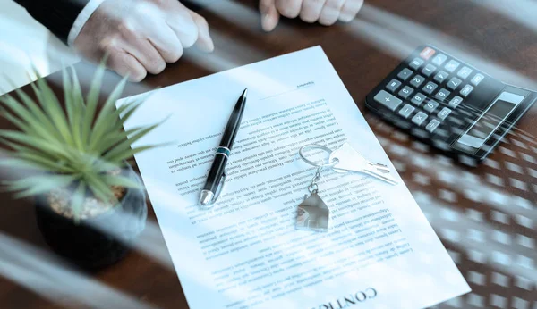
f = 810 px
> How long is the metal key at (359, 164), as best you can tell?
about 5.9 cm
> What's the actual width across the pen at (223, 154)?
about 1.1 cm
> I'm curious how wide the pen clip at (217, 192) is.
about 0.3 cm
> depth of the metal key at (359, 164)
about 67.8 cm
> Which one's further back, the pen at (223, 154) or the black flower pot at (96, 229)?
the pen
